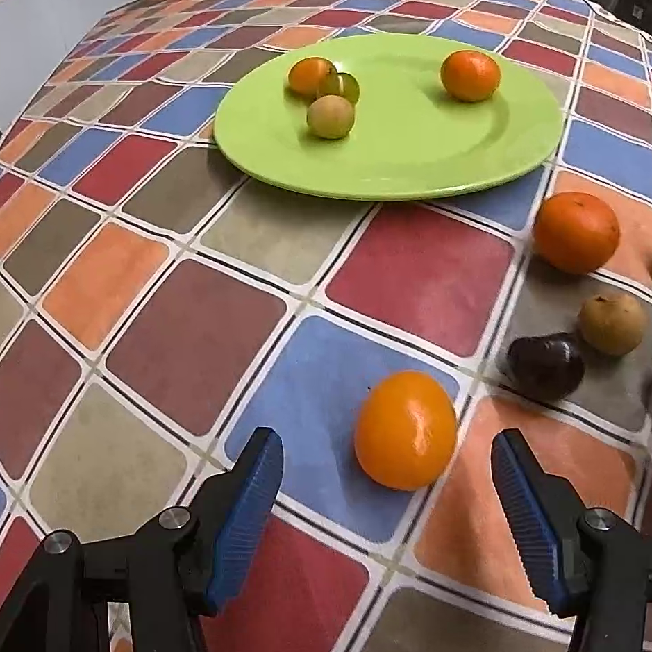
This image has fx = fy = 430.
If this image had been mistakenly mirrored left-to-right, on which side of the small orange at [405, 433] would the tan fruit at [613, 321] appear, right or left?
left
Which side edge, left or right, could the tan fruit at [613, 321] reach with the shorter sideways trip?
right
